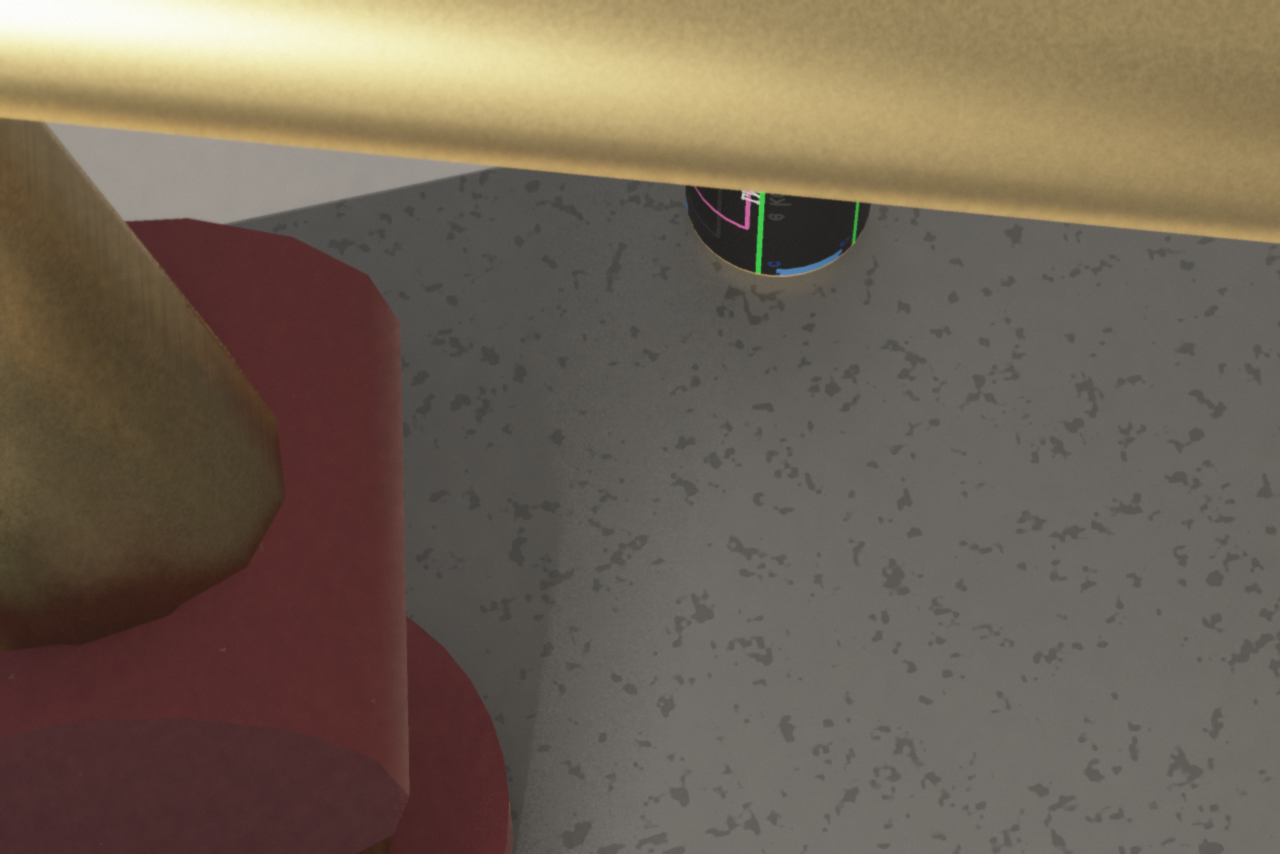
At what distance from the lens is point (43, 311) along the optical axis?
0.55m

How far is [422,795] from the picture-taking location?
819mm

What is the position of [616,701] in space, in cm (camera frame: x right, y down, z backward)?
(-0.6, 7.3, -86.8)

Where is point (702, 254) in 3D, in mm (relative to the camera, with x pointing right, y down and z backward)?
(18, -49, -928)

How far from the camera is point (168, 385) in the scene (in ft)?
1.95

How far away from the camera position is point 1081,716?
865 mm

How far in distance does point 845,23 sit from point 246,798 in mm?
260

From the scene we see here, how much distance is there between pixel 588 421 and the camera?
0.91m

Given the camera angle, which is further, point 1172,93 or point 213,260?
point 213,260

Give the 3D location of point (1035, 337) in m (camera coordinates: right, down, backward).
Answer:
(0.111, -0.025, -0.916)

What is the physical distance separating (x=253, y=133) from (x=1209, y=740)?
46.1cm

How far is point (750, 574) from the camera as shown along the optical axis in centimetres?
88.4

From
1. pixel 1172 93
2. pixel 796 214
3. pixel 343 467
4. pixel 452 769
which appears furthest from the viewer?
pixel 796 214

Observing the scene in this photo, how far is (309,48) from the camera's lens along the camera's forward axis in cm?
44.9

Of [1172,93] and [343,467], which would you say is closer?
[1172,93]

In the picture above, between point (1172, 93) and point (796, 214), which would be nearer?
point (1172, 93)

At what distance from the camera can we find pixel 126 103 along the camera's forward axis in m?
0.46

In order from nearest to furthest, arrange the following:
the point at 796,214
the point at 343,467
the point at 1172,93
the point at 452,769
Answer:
the point at 1172,93
the point at 343,467
the point at 452,769
the point at 796,214

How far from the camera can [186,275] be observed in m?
0.66

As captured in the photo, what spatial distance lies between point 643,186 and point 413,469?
0.362 ft

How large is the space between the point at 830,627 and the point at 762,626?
18 millimetres

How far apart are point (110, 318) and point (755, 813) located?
332mm

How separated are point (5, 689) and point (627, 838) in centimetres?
26.1
